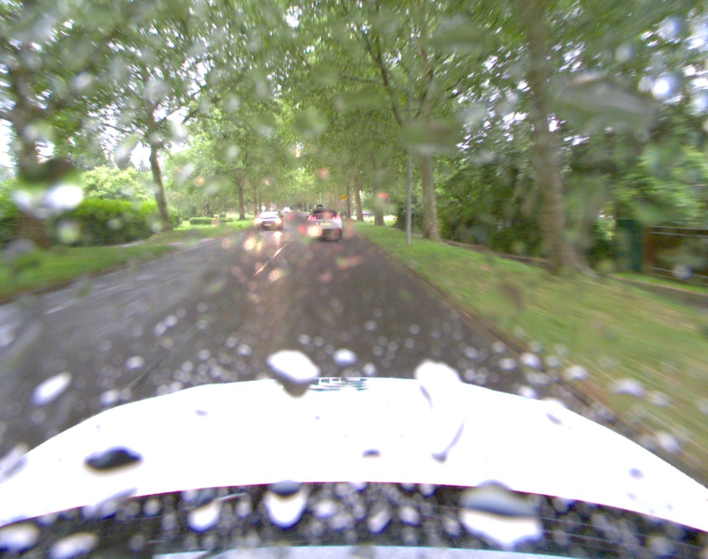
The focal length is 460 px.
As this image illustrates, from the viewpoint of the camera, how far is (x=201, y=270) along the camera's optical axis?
11113mm

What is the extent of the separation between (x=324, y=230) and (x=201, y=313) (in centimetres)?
1470

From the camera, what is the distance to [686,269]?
14794 millimetres

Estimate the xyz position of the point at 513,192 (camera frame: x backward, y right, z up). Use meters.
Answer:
(-25.05, 8.58, 4.73)

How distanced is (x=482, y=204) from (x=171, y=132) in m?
21.7

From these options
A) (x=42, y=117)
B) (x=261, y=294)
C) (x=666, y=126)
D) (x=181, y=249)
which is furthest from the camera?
(x=666, y=126)

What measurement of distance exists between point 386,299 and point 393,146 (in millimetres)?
22184

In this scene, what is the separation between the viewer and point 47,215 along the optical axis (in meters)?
13.8

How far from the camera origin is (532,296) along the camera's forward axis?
7.37 meters

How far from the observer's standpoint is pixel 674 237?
15.1m

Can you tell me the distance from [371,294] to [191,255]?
8.76 m

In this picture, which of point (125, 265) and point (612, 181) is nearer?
point (125, 265)

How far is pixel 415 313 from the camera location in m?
6.76

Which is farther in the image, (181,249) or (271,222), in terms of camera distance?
(271,222)

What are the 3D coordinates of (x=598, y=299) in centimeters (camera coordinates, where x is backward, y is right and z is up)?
(-733, 367, -25)

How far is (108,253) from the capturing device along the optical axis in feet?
43.0

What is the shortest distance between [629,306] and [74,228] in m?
25.2

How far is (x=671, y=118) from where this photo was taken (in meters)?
18.6

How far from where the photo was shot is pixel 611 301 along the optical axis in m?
7.21

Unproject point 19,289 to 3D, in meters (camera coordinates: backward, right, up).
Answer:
(-8.05, -6.16, -0.18)

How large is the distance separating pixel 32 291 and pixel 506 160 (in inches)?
728

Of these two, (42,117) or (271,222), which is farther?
(271,222)

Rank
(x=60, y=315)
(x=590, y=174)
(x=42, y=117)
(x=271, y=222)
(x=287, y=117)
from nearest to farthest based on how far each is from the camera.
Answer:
(x=60, y=315) → (x=42, y=117) → (x=590, y=174) → (x=287, y=117) → (x=271, y=222)
